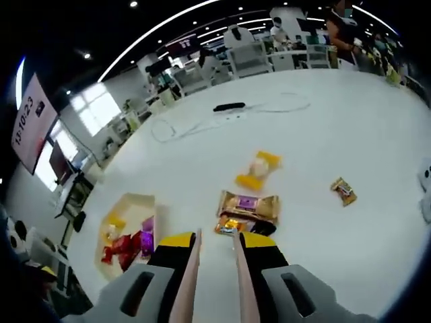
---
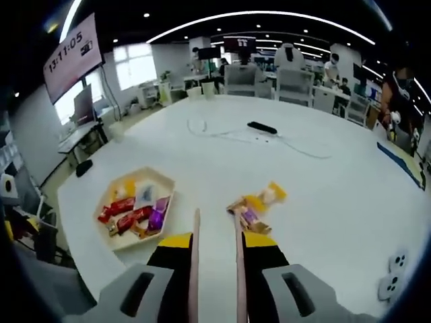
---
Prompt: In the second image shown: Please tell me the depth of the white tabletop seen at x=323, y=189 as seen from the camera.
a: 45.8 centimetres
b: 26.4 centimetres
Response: b

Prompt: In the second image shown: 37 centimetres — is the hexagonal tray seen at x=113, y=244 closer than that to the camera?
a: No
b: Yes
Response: b

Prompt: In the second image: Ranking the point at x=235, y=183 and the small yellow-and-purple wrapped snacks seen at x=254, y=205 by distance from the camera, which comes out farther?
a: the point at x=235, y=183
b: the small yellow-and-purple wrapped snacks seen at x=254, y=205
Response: a

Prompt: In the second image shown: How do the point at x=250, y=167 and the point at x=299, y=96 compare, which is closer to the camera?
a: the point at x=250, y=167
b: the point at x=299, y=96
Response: a

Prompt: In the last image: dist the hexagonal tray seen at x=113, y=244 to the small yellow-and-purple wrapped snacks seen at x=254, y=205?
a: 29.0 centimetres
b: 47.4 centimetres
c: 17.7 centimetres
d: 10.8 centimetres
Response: a

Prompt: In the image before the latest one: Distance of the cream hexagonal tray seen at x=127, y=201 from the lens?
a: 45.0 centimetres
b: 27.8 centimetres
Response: b

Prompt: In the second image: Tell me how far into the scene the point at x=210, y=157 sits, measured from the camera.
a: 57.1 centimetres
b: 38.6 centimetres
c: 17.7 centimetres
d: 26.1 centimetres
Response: b

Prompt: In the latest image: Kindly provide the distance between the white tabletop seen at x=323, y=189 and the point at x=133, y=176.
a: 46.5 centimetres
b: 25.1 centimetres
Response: a

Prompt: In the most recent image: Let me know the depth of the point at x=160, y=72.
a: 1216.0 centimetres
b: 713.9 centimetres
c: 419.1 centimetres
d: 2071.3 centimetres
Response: c

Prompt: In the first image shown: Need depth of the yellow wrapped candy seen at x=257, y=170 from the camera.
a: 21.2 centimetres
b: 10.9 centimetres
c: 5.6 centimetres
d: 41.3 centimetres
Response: a

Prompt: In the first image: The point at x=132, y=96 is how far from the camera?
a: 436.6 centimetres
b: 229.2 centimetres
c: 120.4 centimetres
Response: a

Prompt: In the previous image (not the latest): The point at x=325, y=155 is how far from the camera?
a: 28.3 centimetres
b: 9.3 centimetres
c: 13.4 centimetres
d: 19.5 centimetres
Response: d

